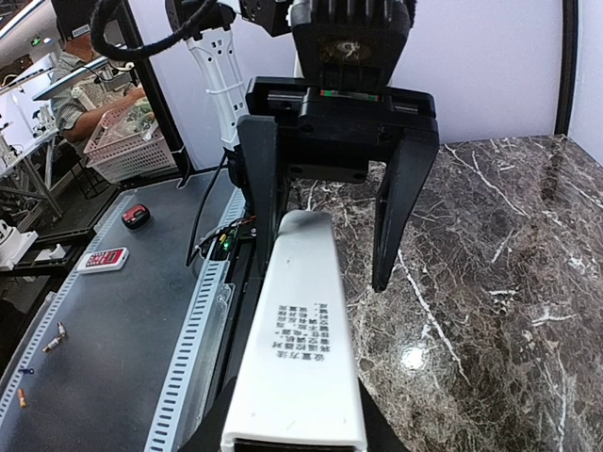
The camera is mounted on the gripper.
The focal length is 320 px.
As far as I can tell, the spot at pixel (428, 373) is thirty-one centimetres from the camera.
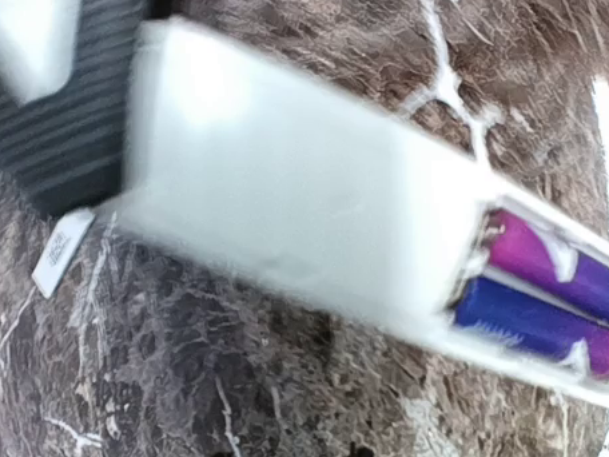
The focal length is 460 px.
As far as I can tell, the spot at pixel (297, 312) is twenty-three centimetres from the camera.
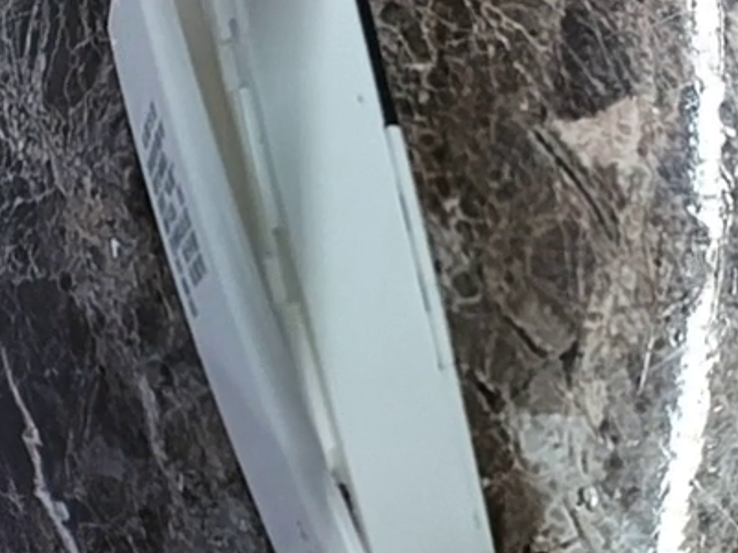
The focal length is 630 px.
As far as I can tell, the spot at pixel (633, 264) is ten centimetres from the camera.
